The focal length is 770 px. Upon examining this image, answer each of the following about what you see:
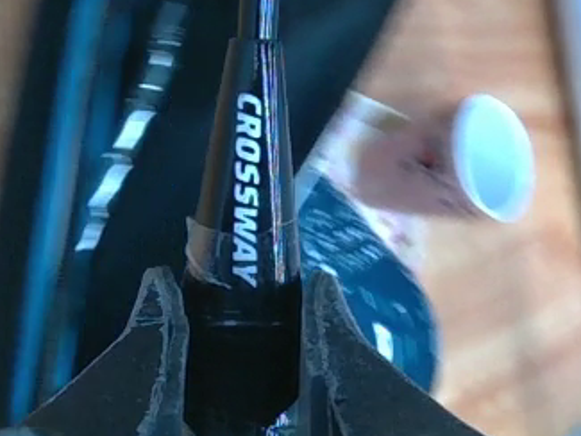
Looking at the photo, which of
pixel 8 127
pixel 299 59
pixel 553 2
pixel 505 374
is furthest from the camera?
pixel 553 2

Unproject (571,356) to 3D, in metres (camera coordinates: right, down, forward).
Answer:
(0.230, 0.113, 0.648)

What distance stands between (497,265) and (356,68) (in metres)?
0.31

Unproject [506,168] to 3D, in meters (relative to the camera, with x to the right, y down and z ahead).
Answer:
(0.127, -0.029, 0.461)

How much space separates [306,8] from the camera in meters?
0.31

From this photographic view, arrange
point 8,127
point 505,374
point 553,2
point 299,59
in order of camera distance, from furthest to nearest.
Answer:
point 553,2 → point 505,374 → point 8,127 → point 299,59

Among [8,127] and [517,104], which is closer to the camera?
[8,127]

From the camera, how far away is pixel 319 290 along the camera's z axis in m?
0.13

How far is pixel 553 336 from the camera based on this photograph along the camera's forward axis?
631mm

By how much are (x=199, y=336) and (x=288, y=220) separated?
0.03 m

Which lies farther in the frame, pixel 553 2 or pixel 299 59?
pixel 553 2

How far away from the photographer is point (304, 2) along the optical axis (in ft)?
1.02

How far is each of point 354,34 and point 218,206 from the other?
21.3cm

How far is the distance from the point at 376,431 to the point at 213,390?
5.0cm

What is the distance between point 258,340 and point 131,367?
0.03 meters

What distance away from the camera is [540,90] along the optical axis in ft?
2.12

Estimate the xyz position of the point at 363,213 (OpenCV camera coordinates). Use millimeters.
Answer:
(46, -3, 491)

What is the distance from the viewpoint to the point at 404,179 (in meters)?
0.45

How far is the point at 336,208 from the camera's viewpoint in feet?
1.42

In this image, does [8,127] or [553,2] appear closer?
[8,127]

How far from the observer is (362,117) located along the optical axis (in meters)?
0.49

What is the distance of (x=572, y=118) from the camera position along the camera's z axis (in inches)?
26.49

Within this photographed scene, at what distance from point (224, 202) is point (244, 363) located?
2.6 cm
